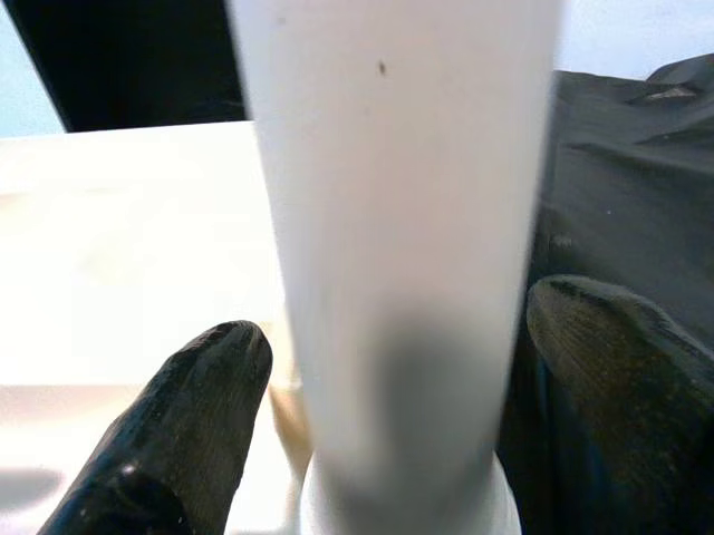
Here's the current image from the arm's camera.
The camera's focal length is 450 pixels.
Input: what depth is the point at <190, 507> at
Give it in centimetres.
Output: Estimated at 6.2 centimetres.
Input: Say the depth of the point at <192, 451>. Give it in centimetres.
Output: 6.6 centimetres or so.
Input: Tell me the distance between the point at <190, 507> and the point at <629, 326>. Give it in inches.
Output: ~2.9 inches
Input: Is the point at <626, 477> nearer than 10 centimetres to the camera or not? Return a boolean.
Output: true
